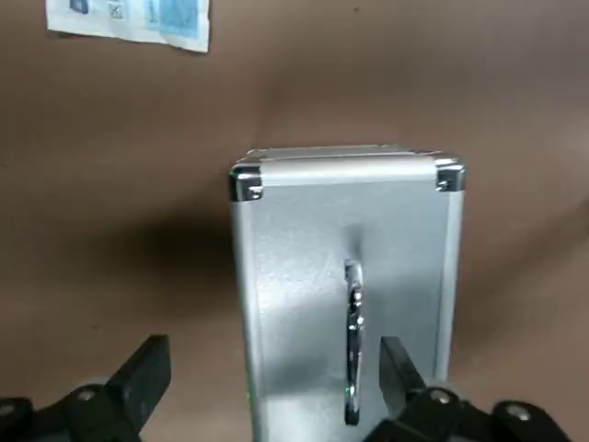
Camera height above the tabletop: 38.2 cm
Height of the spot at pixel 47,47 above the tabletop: 0.0 cm
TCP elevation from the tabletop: 24.6 cm
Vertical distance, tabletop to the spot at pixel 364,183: 15.4 cm
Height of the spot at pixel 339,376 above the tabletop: 15.3 cm
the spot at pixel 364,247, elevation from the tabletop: 15.4 cm
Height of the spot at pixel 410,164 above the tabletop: 15.2 cm
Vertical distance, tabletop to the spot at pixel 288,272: 15.5 cm
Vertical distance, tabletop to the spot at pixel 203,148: 0.0 cm
